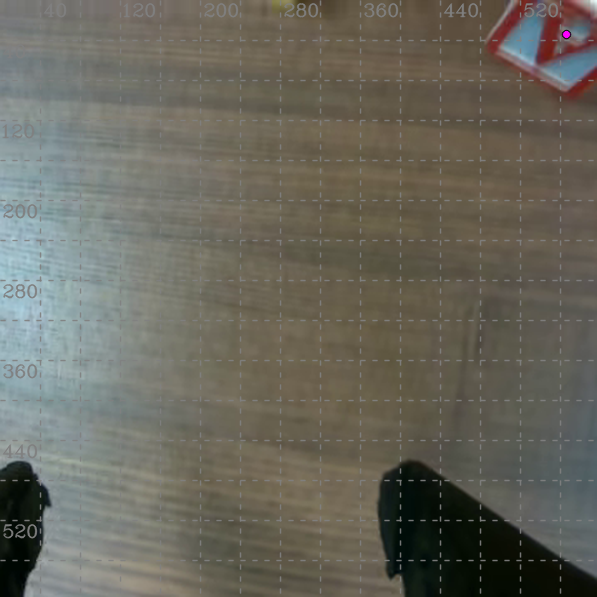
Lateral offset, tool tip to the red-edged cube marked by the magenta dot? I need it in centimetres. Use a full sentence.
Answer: The lateral shift required before the jaws line up with the red-edged cube marked by the magenta dot is 8.8 cm to the right.
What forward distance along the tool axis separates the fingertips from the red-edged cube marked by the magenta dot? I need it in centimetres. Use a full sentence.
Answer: Moving straight along its axis, the tool tip reaches the level of the red-edged cube marked by the magenta dot after 7.9 cm.
